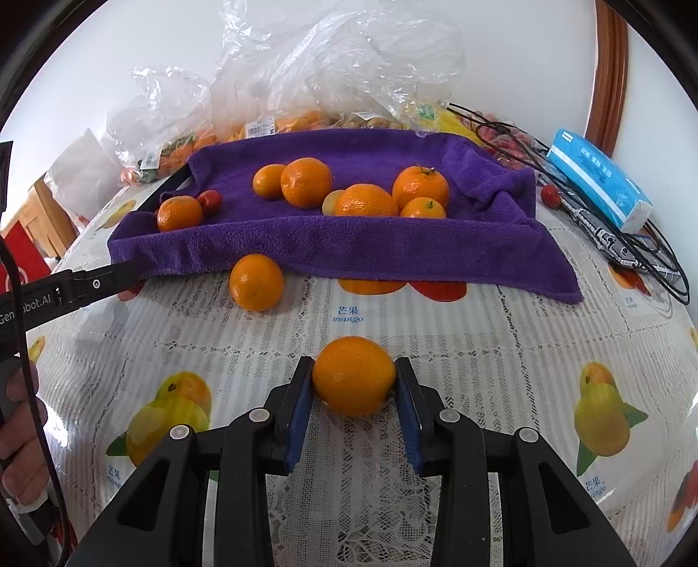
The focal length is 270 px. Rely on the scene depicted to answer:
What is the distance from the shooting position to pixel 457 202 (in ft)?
0.705

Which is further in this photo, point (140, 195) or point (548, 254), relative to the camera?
point (140, 195)

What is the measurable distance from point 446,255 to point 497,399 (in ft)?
0.284

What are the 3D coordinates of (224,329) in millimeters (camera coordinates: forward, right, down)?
(145, -76, 20)

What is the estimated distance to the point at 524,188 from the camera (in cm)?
17.0

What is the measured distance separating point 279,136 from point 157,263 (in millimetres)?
217

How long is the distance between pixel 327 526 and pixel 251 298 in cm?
11.7

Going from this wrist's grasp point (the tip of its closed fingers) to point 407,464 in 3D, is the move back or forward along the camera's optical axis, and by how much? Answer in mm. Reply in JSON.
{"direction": "back", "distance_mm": 33}

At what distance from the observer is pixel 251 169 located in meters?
0.285

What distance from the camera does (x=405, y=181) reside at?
182 mm

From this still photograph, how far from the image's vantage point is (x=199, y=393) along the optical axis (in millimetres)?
118

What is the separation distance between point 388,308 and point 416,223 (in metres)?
0.051

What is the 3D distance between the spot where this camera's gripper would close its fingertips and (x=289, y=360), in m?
0.034

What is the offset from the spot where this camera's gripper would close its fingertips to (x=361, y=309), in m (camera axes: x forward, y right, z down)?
(0.025, 0.003, -0.029)

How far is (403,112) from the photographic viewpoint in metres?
0.253

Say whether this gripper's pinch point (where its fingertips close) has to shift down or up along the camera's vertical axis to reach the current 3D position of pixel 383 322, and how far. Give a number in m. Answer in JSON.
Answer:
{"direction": "up", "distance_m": 0.022}

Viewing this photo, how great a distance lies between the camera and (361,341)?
11.1 cm

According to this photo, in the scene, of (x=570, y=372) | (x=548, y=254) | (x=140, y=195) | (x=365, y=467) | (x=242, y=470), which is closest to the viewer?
(x=242, y=470)

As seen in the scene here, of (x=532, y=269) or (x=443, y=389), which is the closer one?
(x=443, y=389)

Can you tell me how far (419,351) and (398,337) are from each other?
0.014 metres

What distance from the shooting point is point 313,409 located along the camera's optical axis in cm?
11.4

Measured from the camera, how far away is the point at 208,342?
0.454 feet

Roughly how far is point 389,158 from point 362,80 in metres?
0.117

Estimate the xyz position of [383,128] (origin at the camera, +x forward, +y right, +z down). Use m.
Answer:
(0.273, 0.034, -0.200)

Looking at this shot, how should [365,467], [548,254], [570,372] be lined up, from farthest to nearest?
[548,254]
[570,372]
[365,467]

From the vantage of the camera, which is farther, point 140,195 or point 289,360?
point 140,195

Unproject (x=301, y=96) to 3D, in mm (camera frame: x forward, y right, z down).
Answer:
(288, -73, -275)
